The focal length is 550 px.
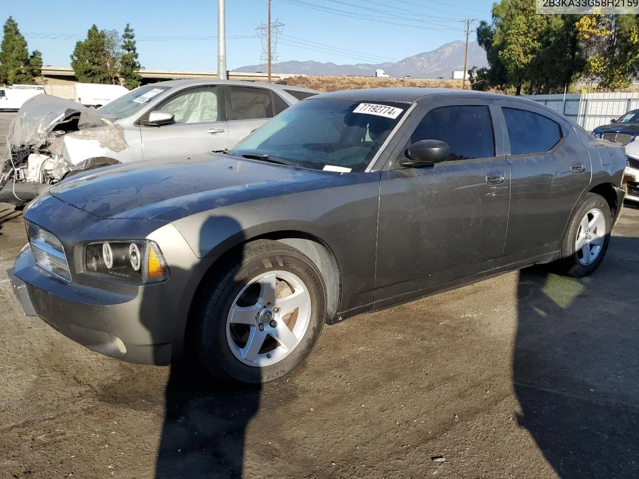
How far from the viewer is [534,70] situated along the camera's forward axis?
40.3 metres

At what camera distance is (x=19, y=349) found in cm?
345

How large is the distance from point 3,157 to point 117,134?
1774 mm

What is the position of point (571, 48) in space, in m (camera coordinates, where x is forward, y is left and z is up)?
(37.52, -17.21, 13.03)

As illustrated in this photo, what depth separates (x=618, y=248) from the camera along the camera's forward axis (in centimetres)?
644

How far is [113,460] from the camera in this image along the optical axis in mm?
2420

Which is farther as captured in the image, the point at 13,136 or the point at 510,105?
the point at 13,136

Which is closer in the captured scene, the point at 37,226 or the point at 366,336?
the point at 37,226

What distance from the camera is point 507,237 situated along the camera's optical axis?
420cm

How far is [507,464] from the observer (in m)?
2.49

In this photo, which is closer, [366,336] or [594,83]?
[366,336]

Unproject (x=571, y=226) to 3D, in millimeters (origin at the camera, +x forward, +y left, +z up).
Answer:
(4823, -2224, 113)

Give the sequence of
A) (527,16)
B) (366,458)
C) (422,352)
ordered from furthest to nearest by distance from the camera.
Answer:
(527,16)
(422,352)
(366,458)

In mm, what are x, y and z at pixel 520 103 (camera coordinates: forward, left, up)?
(4589, -1679, 1136)

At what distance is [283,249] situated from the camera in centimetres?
301

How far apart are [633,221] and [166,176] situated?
7.32 m

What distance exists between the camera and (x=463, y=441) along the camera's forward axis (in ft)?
8.70

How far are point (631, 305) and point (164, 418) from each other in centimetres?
386

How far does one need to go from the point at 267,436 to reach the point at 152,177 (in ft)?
5.61

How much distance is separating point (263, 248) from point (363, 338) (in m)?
1.23

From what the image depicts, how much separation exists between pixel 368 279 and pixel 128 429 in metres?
1.61

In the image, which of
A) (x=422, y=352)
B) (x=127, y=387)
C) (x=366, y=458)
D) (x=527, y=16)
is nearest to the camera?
(x=366, y=458)

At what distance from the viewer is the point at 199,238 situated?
271 cm
